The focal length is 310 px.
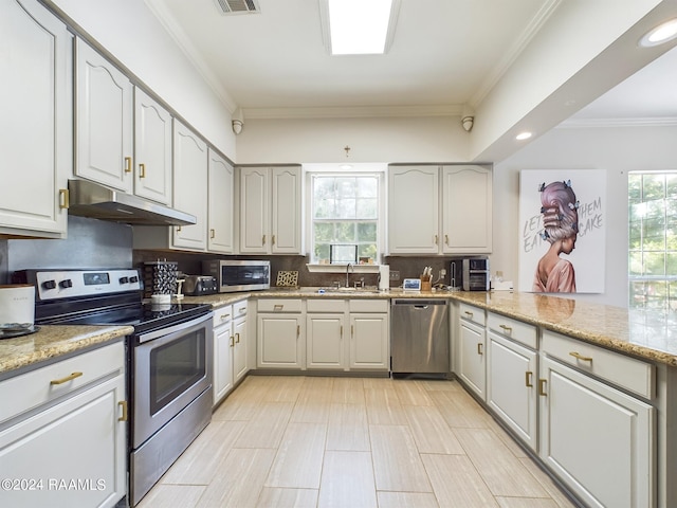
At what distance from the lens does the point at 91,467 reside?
1213mm

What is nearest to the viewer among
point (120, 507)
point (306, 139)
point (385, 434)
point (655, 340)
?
point (655, 340)

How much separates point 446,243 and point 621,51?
81.5 inches

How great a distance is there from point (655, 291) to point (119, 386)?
499 centimetres

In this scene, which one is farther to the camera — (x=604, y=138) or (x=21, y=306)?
(x=604, y=138)

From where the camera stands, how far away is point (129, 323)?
1486mm

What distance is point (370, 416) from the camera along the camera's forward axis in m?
2.34

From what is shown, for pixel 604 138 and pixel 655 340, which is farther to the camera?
pixel 604 138

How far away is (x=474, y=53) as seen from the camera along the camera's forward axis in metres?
2.50

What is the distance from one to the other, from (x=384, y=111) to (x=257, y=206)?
174 cm

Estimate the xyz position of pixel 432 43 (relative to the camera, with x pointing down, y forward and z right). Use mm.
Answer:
(-1607, 2387, 717)

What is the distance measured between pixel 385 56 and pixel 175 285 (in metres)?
2.54

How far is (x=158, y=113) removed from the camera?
6.99 ft

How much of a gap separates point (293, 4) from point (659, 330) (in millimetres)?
2658

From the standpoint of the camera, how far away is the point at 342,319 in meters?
3.14

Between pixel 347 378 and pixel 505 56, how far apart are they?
3.15 metres

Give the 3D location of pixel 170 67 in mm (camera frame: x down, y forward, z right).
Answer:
(-1324, 2211, -1189)

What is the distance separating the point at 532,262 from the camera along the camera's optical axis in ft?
11.5

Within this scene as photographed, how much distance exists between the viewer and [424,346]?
3.08 meters

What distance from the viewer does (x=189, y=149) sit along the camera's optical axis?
256 cm

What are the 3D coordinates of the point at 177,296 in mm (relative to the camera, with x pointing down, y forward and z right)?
(353, 2568, -1329)

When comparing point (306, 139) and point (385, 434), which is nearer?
point (385, 434)

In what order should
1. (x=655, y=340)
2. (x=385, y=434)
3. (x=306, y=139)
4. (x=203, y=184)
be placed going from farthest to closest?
(x=306, y=139) → (x=203, y=184) → (x=385, y=434) → (x=655, y=340)
